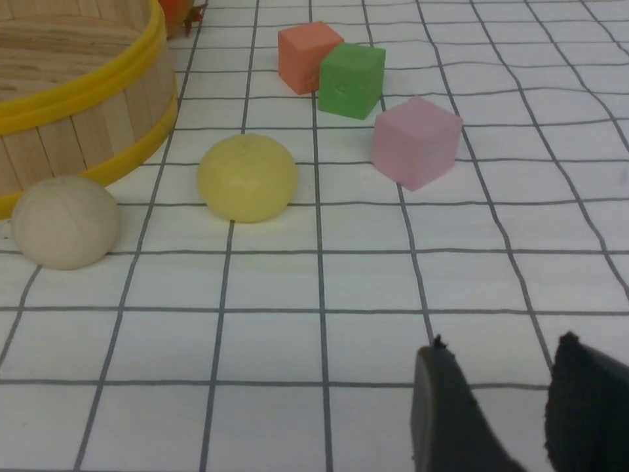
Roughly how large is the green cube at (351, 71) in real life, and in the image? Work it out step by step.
True span ≈ 4.7 cm
Endpoints: (348, 116), (354, 45)
Apparent span = √((354 − 348)² + (116 − 45)²) = 71 px
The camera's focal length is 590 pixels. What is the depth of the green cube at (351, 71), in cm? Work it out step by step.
Depth = focal length × true span ÷ apparent span = 590 × 4.7 ÷ 71 = 39.1 cm
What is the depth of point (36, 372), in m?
0.27
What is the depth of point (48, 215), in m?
0.29
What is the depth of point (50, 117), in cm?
31.5
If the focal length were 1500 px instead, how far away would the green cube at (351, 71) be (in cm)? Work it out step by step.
Depth = focal length × true span ÷ apparent span = 1500 × 4.7 ÷ 71 = 99.3 cm
